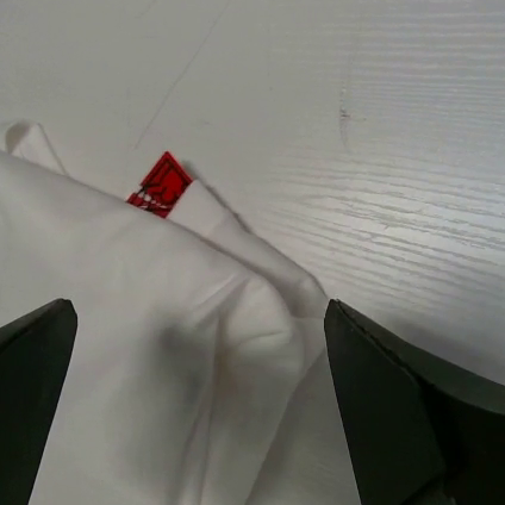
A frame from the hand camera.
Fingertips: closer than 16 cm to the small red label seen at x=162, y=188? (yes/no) Yes
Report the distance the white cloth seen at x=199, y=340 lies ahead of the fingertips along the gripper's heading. 1.5 cm
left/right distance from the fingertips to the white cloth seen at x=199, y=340 0.2 cm left
